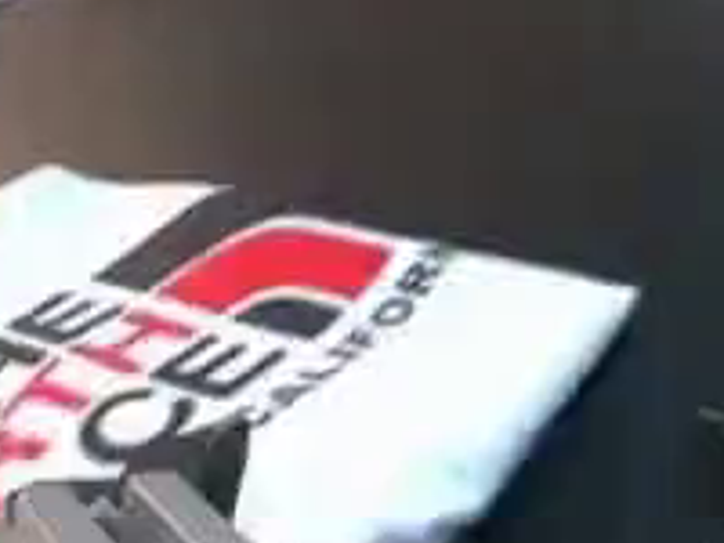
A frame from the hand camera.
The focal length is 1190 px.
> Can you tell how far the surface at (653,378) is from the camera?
About 0.297 m.
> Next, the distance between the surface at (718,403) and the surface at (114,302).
About 0.216 m.
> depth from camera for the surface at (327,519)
About 0.280 m.
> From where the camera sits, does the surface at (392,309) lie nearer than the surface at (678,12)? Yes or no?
Yes.
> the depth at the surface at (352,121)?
About 0.482 m.
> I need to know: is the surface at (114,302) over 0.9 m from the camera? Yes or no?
No.
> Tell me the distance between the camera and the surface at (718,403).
About 0.281 m.
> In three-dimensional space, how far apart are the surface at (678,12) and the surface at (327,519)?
About 0.261 m.
